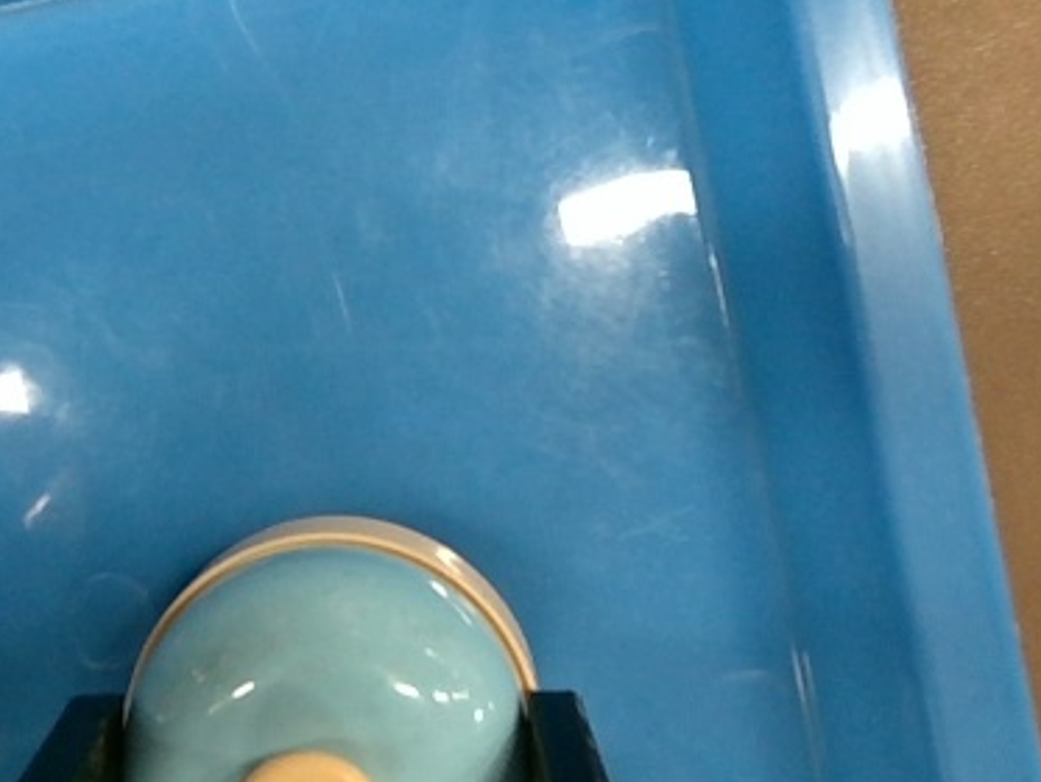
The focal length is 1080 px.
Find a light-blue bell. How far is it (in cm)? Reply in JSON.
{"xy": [327, 780], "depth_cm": 13.2}
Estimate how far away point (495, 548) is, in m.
0.183
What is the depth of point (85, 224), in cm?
18.9
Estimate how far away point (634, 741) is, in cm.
18.1
